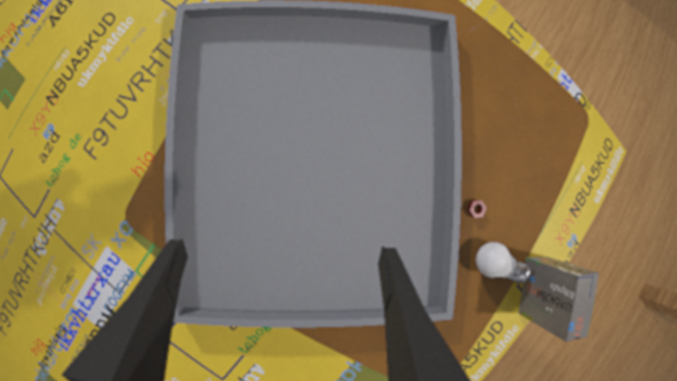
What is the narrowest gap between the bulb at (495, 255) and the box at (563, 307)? Approximately 8 millimeters
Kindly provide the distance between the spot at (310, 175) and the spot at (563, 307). Approximately 217 millimeters
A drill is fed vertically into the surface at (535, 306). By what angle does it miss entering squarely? Approximately 90°
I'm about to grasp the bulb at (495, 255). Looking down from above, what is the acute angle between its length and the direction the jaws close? Approximately 24°
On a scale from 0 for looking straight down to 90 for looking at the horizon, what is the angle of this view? Approximately 7°
